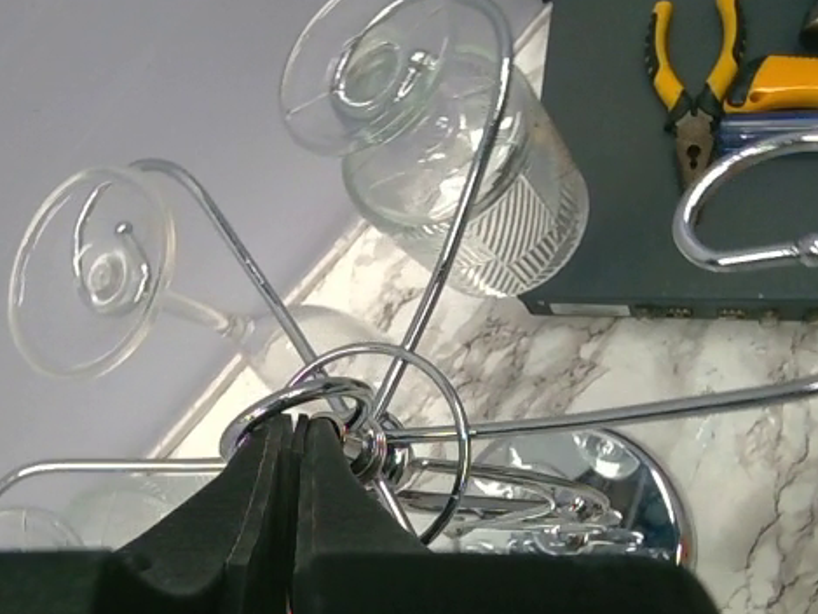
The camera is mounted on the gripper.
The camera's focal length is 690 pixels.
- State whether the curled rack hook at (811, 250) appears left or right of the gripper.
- right
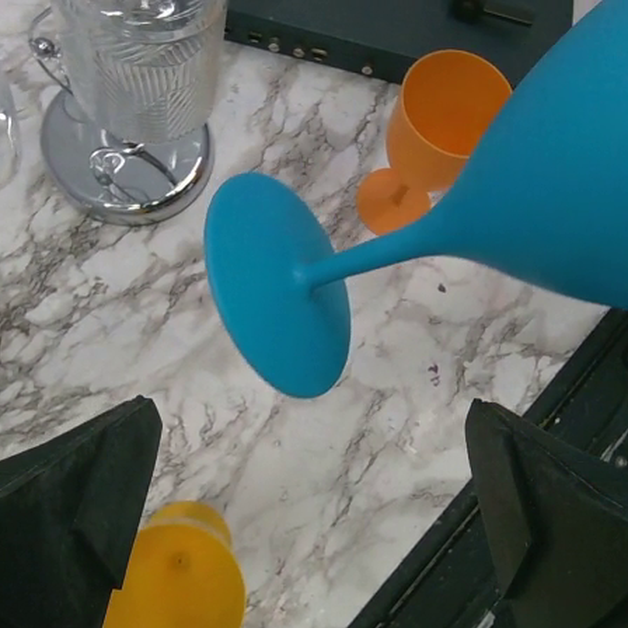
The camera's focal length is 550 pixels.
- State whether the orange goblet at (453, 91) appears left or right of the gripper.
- right
